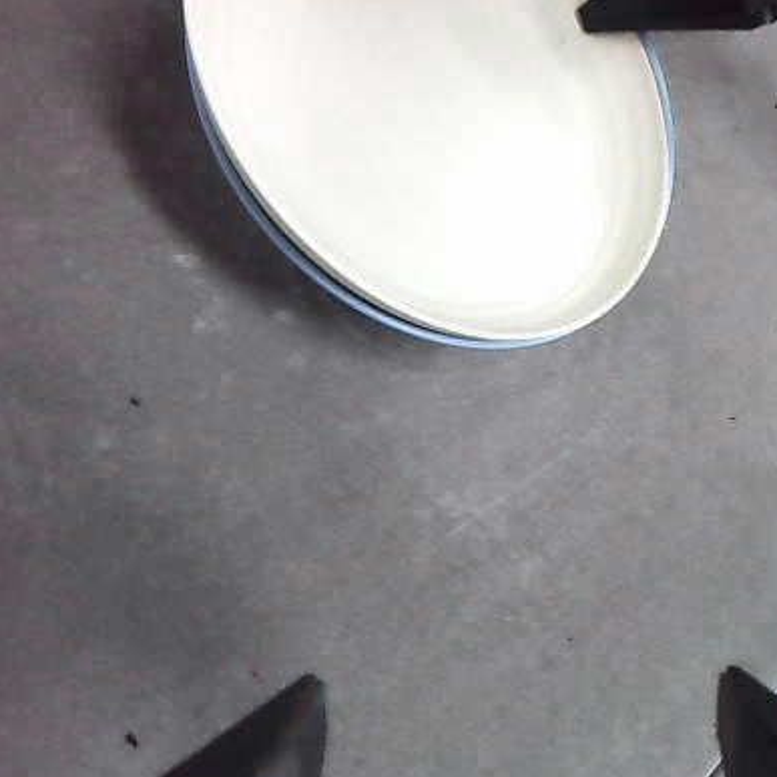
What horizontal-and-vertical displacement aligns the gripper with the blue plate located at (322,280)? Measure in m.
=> 0.076 meters left, then 0.022 meters up.
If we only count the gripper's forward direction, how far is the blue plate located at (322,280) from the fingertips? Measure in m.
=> 0.238 meters.
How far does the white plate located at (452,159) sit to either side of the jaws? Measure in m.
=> 0.032 meters left.
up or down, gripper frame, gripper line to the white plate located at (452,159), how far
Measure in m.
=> 0.062 meters up.
